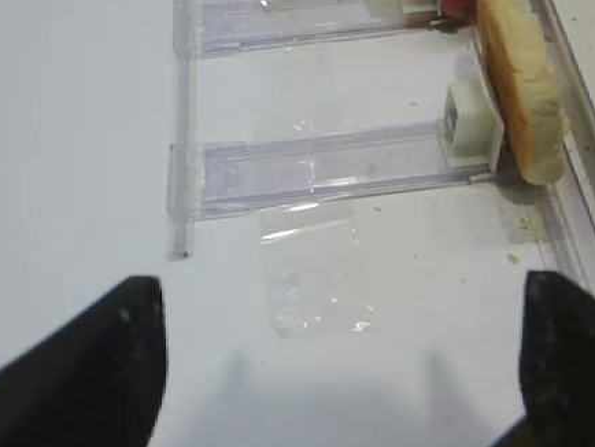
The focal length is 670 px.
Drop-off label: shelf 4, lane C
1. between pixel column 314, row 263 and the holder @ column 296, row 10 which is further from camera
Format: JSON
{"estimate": "holder @ column 296, row 10"}
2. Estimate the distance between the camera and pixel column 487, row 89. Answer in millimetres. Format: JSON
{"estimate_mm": 240}
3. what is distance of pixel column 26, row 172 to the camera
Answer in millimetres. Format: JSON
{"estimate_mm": 284}
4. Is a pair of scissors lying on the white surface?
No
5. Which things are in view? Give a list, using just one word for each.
Bread, bracket, rails, film, gripper
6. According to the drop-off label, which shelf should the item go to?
Shelf 4
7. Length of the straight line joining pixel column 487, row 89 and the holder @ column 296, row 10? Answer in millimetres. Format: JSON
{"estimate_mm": 116}
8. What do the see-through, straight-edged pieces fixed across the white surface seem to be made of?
Clear plastic
